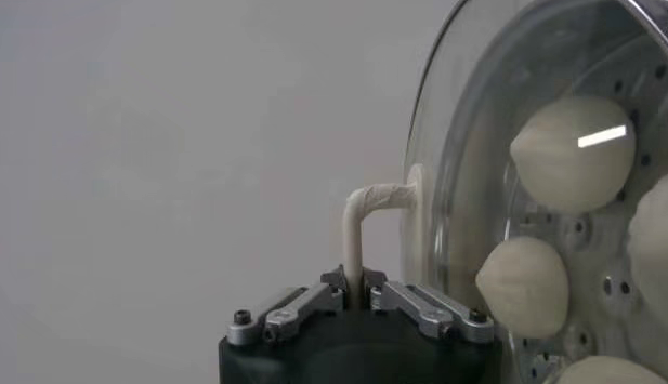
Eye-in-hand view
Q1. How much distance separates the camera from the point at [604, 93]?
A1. Roughly 250 mm.

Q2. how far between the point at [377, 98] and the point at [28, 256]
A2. Approximately 565 mm.

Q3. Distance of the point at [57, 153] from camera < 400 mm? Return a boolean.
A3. False

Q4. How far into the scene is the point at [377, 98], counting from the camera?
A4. I'd say 581 mm.

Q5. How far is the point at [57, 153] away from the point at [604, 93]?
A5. I'd say 660 mm.

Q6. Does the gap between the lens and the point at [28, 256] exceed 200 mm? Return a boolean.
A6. True

